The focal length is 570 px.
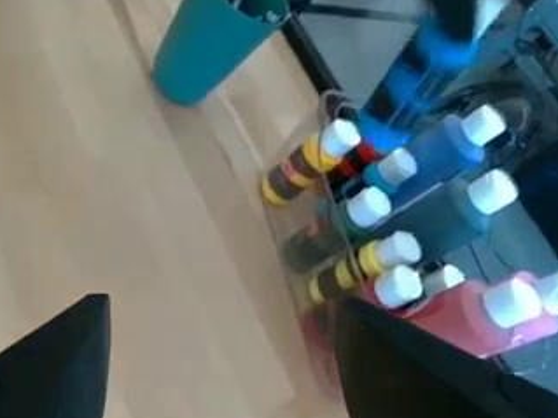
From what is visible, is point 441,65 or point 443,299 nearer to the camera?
point 441,65

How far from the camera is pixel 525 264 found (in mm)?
2619

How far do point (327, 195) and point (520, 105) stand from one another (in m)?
2.01

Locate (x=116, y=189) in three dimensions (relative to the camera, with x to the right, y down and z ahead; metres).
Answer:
(-0.131, -0.016, 0.443)

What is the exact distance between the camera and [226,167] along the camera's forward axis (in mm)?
538

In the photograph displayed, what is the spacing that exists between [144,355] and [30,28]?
0.30 meters

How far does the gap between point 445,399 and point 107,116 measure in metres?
0.45

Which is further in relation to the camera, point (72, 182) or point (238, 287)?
point (238, 287)

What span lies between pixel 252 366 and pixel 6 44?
333 millimetres

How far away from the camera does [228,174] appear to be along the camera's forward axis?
534 mm

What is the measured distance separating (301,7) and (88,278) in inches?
20.29

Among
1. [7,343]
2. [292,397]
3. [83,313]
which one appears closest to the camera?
[83,313]

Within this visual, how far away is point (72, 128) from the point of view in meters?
0.45

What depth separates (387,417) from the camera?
0.291 feet

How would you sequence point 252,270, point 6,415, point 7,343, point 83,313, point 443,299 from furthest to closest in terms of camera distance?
point 252,270 → point 443,299 → point 7,343 → point 83,313 → point 6,415

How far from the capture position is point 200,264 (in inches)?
18.06

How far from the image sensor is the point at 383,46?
118.18 inches

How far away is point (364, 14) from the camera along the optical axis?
3058 mm

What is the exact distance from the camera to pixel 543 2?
3052mm

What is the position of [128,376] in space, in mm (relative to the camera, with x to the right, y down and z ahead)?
(-102, 114, 371)

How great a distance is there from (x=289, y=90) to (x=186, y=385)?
0.39m

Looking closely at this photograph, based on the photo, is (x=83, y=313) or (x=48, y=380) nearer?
(x=48, y=380)

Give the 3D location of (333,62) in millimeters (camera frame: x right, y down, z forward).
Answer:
(225, -648, 2607)
